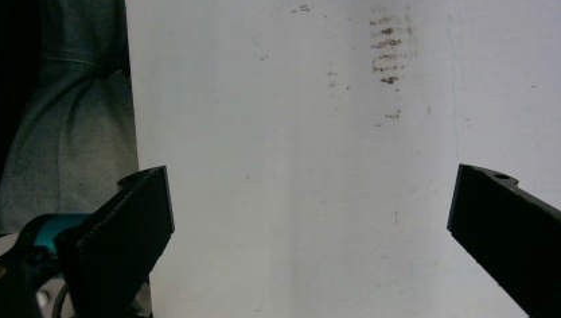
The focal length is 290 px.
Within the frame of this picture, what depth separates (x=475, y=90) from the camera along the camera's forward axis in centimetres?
27.7

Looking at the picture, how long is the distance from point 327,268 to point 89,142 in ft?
0.98

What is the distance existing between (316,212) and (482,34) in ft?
0.76

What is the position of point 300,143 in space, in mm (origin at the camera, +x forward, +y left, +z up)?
(271, -19, 14)

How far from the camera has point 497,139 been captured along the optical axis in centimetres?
28.0

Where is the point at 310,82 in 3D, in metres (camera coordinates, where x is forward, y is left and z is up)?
(0.270, -0.027, 0.070)

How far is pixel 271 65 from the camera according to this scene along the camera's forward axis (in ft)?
0.88

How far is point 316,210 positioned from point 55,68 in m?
0.35

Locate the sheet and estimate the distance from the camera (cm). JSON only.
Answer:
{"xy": [296, 198], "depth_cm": 27.2}

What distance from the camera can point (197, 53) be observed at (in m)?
0.27

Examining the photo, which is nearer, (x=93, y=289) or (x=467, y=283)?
(x=93, y=289)

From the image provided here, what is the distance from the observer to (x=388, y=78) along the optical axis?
273 millimetres

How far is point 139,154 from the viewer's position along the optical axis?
0.27 m

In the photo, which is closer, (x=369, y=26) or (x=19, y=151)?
(x=369, y=26)

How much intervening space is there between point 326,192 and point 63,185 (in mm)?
291

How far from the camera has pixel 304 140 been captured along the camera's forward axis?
0.27 metres

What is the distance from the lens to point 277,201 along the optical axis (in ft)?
0.89

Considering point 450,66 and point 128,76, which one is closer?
point 450,66
